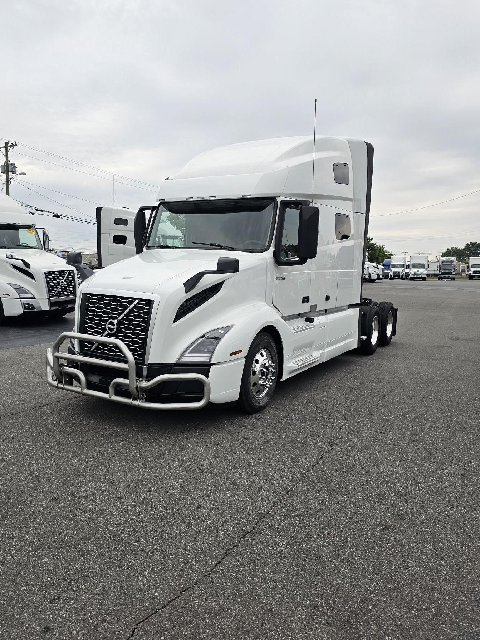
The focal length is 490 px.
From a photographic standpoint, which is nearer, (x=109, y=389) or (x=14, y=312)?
(x=109, y=389)

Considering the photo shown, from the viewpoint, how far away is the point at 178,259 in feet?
18.2

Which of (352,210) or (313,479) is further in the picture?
(352,210)

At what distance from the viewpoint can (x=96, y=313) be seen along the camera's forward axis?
5.06 m

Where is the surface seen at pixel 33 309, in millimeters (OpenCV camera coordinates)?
(-5118, -267, 11968)

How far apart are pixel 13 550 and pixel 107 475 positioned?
3.46ft

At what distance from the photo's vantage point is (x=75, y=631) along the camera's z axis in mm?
2238

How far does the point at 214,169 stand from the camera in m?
6.25

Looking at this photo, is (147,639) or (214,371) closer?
(147,639)

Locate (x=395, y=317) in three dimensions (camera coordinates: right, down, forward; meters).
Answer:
(3.29, -0.06, 10.33)

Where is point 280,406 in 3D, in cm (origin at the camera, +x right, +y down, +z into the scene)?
(47, 102, 576)

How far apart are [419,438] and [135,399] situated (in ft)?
9.09

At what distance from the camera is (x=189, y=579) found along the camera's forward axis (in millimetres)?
2622

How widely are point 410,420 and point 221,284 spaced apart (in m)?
2.51

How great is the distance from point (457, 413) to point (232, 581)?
3.88 m

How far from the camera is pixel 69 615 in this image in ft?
7.66

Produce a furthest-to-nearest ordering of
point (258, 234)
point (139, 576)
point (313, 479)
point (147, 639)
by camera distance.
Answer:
point (258, 234) > point (313, 479) > point (139, 576) > point (147, 639)

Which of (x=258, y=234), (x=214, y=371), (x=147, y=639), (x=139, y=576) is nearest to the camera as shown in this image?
(x=147, y=639)

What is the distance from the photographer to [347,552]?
289cm

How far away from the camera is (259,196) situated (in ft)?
18.8

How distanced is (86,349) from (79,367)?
20 centimetres

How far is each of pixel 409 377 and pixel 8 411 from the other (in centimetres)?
541

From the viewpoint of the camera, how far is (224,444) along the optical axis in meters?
4.54
